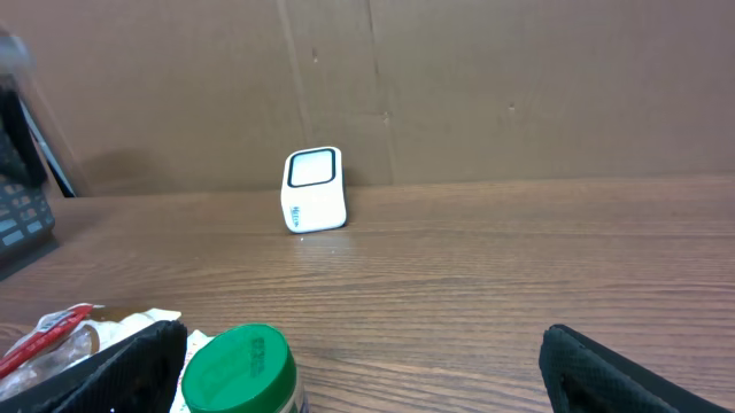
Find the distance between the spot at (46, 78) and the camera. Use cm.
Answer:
Estimated at 78.6 centimeters.
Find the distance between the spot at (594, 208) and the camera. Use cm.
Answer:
Estimated at 48.1 centimeters.
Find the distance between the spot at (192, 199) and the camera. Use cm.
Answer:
Estimated at 75.8 centimeters.
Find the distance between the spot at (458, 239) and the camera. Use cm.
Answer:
Estimated at 46.7 centimeters.
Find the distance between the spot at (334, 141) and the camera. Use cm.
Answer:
Estimated at 65.6 centimeters.
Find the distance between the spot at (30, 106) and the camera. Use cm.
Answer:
Estimated at 83.7 centimeters.
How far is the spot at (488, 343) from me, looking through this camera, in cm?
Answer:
Somewhere near 31.5 centimeters.
